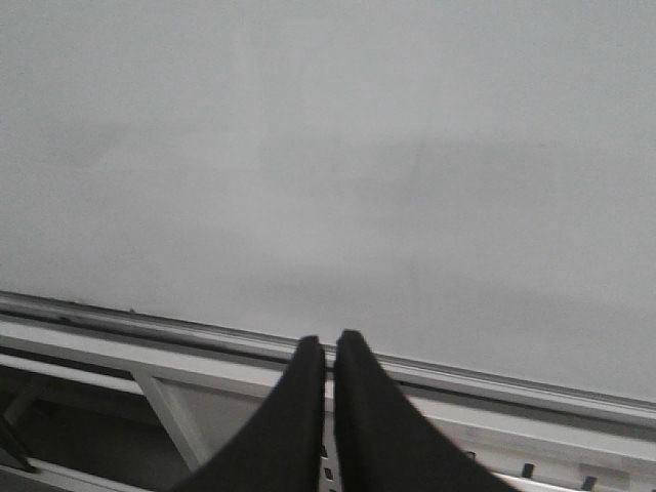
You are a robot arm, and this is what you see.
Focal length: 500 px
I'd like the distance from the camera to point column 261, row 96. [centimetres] 21.4 centimetres or so.
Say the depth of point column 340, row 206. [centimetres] 24.1 centimetres.
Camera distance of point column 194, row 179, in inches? Roughly 10.0 inches.
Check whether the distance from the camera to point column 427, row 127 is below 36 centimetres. yes
